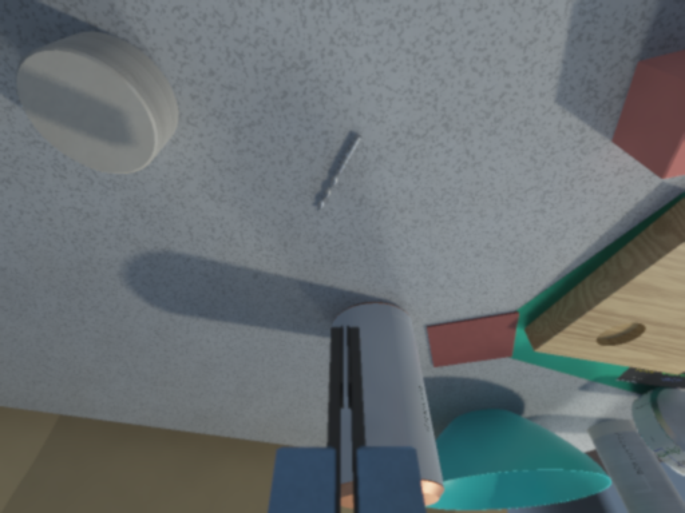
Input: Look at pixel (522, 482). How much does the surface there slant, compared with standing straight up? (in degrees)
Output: 34°.
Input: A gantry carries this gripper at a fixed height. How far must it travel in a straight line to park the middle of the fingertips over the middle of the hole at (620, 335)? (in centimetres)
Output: 25.0 centimetres.
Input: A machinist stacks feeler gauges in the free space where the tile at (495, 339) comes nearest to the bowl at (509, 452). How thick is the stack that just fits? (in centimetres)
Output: 9.5 centimetres.
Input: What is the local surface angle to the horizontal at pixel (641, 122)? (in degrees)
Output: 90°.
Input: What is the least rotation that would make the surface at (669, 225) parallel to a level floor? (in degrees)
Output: 90°.
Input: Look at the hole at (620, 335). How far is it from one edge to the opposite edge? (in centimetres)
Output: 3.4 centimetres.
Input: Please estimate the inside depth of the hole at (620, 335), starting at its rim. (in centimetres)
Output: 0.7 centimetres.
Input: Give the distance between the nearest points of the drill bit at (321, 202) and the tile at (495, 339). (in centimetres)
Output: 15.0 centimetres.
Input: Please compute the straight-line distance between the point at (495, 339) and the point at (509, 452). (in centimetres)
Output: 12.6 centimetres.
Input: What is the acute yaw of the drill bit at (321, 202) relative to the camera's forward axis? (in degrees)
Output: 28°.
